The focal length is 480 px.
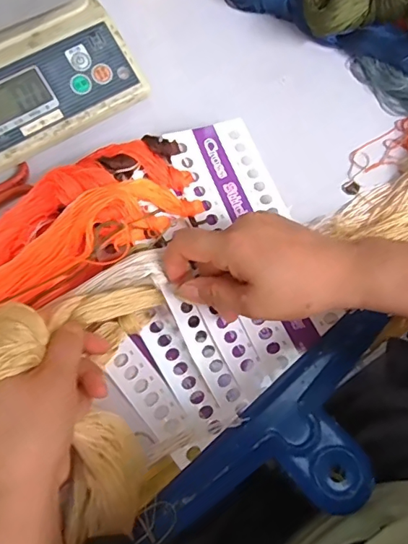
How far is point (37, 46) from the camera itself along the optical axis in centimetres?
45.1

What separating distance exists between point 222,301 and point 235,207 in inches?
4.37

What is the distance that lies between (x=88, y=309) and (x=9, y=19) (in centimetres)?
24.9

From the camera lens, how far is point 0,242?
15.99 inches

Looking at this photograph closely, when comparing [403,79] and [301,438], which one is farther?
[403,79]

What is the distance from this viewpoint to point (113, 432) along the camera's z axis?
36.3cm

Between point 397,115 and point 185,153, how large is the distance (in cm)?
23.3

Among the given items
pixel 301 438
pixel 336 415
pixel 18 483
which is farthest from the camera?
pixel 336 415

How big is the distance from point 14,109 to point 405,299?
0.374 metres

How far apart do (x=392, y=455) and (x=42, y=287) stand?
359 mm

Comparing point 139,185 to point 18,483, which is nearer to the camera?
point 18,483

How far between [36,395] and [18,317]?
58 millimetres

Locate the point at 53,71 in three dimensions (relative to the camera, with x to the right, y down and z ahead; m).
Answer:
(-0.139, -0.186, 0.453)

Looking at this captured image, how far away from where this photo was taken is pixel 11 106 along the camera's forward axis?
1.472ft

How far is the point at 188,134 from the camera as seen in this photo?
0.424 m

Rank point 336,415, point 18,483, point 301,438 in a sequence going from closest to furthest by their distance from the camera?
point 18,483 < point 301,438 < point 336,415

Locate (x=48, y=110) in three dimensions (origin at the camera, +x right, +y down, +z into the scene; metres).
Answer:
(-0.142, -0.151, 0.452)

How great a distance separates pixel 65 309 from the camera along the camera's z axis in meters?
0.367

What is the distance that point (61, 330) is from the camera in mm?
357

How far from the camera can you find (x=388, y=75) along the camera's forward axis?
490mm

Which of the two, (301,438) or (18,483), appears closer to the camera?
(18,483)

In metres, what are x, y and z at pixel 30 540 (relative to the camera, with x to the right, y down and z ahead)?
(-0.097, 0.150, 0.280)

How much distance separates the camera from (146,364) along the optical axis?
0.400 meters
